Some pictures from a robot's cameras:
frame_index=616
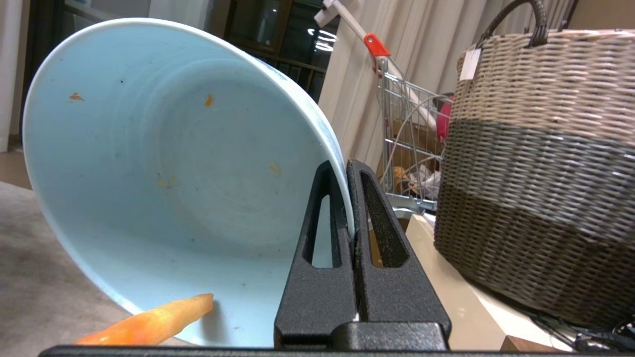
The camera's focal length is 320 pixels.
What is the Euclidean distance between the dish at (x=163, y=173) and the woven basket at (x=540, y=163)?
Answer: Approximately 494 mm
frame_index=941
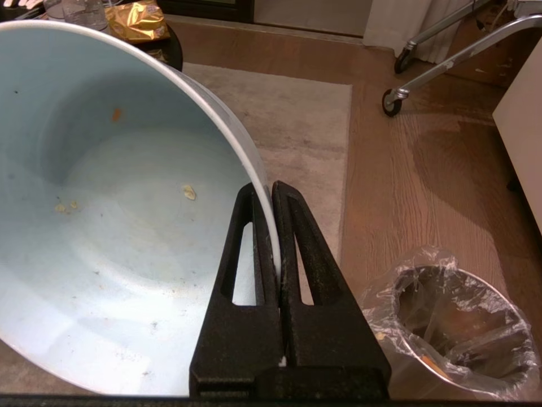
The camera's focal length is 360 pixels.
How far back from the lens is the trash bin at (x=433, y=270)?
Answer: Approximately 616 mm
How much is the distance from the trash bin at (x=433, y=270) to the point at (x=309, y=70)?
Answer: Approximately 1318 mm
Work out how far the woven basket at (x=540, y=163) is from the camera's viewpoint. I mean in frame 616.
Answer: Approximately 457 mm
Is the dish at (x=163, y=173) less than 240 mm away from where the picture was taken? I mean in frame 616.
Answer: Yes
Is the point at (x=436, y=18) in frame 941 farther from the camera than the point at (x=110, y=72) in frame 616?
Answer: Yes
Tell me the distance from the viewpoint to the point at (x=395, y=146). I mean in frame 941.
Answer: Approximately 1386 mm
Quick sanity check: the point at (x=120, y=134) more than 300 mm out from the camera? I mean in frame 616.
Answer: No
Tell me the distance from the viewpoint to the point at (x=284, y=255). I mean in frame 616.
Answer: Approximately 188 mm
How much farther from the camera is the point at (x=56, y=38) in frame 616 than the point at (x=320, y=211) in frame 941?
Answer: 616 mm
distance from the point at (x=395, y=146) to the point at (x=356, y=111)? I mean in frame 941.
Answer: Approximately 235 mm
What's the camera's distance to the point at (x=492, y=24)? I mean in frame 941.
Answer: Approximately 1461 mm
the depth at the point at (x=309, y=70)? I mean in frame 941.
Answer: Approximately 1713 mm
